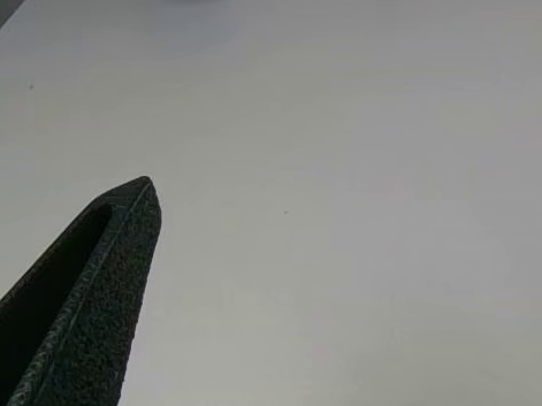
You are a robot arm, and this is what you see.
<question>What distance separates the point at <74, 311> from the camera? In inches, please.</question>
<answer>3.8 inches.</answer>
<question>What's the length of the vector from the point at <27, 227> to the point at <357, 81>? In inches, please.</question>
<answer>7.3 inches.</answer>
<question>Verify: the point at <357, 81> has smaller depth from the camera than the point at <211, 387>. (Y/N)</question>
<answer>N.</answer>
<question>Estimate how far from the lens the point at <97, 232> is. In inches, please.</question>
<answer>4.3 inches.</answer>
<question>what is distance of the point at <27, 227> to the camera
In inches, please.</question>
<answer>14.5 inches.</answer>
<question>With the point at <394, 396> as zero, what's the depth of the point at <219, 229>? In inches, please.</question>
<answer>3.5 inches.</answer>
<question>The point at <97, 232> and the point at <219, 229>: distance? In inches, please.</question>
<answer>9.0 inches.</answer>
<question>How far is the point at <74, 311> to the point at <394, 396>? In inches, please.</question>
<answer>6.9 inches.</answer>
